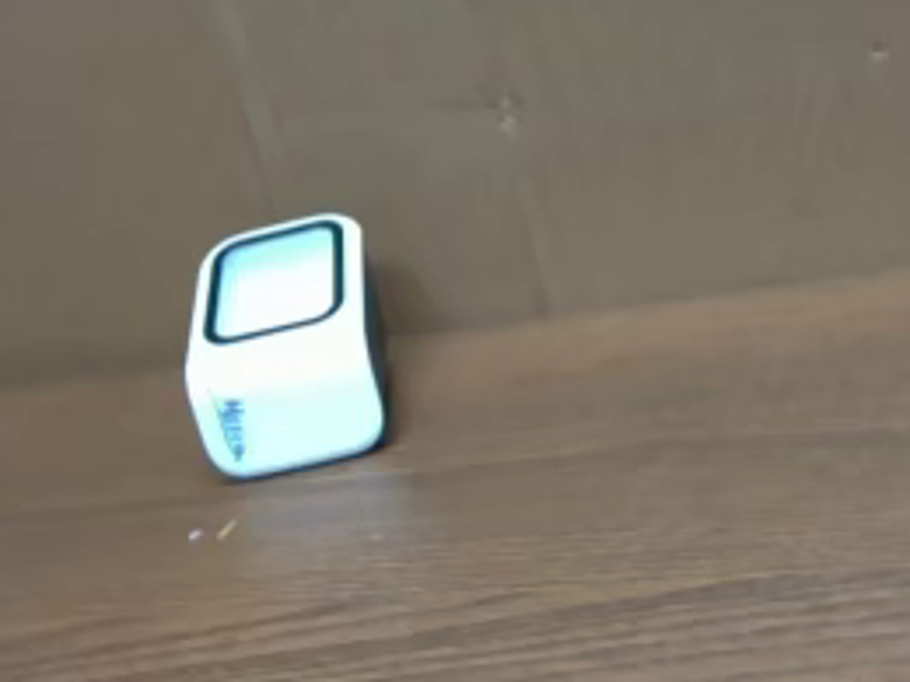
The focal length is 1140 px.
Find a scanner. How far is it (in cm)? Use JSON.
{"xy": [281, 347], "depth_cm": 53.6}
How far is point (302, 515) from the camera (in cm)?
51.1
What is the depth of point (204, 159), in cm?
66.1
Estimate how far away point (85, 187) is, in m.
0.688
